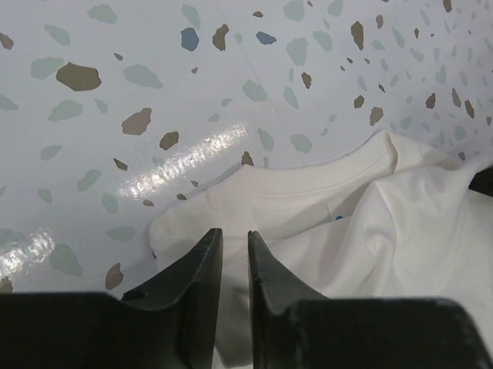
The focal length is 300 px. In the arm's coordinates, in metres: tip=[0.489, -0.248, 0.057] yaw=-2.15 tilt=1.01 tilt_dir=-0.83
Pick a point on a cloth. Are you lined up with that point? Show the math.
Cloth: pixel (411, 236)
Going straight down, the gripper lands at: (211, 233)
Offset right in the picture ≈ 0.158 m
Offset up in the picture ≈ -0.003 m
Picture right, in the arm's axes = (cos(yaw), sin(yaw)) = (cos(-2.15), sin(-2.15)) = (-0.547, -0.837)
Picture up, in the arm's axes = (-sin(yaw), cos(yaw)) = (0.837, -0.547)
Move = offset right × picture right + offset up × picture up = 0.158 × (-0.547, -0.837) + (-0.003) × (0.837, -0.547) = (-0.089, -0.131) m
New position = tip + move = (0.489, -0.248) + (-0.089, -0.131) = (0.400, -0.379) m
Distance to move = √((-0.089)² + (-0.131)²) = 0.158 m
Lined up (within 0.02 m)? 0.158 ≥ 0.02, so no
